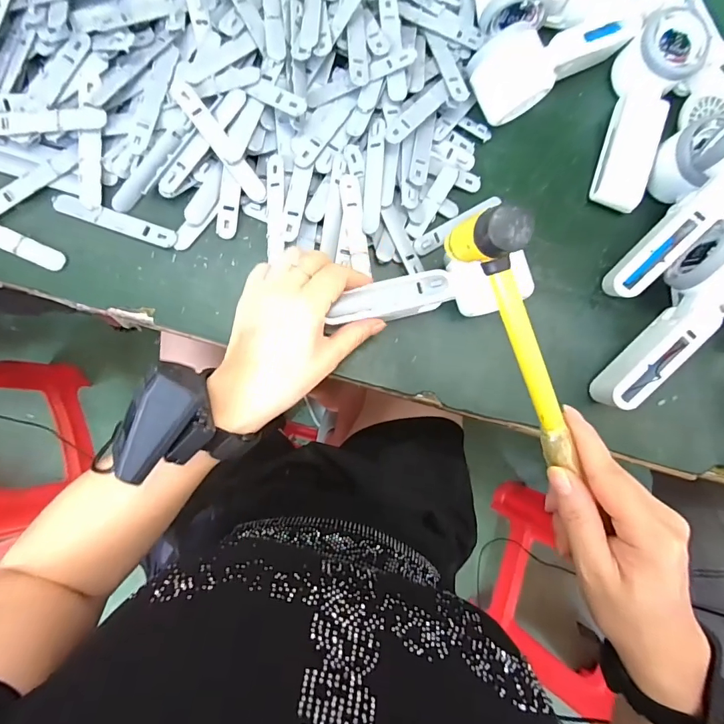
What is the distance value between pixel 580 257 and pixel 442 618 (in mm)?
326

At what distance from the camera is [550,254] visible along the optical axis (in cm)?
38.1

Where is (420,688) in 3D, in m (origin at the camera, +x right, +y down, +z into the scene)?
(0.027, 0.150, 0.194)

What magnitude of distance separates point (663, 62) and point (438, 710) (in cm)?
51.0

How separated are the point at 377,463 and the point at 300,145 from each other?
31.0 centimetres

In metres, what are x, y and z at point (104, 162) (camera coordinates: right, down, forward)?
(-0.198, -0.153, 0.326)

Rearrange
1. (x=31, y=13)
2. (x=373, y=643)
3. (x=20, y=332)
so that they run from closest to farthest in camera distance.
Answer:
(x=373, y=643) < (x=31, y=13) < (x=20, y=332)

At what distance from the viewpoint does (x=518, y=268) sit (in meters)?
0.329

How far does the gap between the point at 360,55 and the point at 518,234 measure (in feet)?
0.810

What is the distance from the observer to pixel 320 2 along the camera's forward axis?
1.158 ft

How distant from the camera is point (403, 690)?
191 mm

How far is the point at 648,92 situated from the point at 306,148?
319 mm

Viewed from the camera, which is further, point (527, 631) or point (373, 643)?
point (527, 631)

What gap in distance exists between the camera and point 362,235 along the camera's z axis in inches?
13.63

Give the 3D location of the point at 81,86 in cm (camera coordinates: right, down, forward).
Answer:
(-21.0, -20.6, 31.8)

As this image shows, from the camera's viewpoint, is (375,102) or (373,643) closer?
(373,643)

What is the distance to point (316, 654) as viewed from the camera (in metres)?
0.190

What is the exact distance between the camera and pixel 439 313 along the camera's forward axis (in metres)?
0.349

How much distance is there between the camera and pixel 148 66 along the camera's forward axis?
323 millimetres

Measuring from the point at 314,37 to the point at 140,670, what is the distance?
16.56 inches

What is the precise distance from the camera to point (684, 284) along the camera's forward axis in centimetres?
34.0

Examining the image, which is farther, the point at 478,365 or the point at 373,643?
the point at 478,365

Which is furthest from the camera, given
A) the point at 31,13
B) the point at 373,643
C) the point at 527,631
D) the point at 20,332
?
the point at 20,332
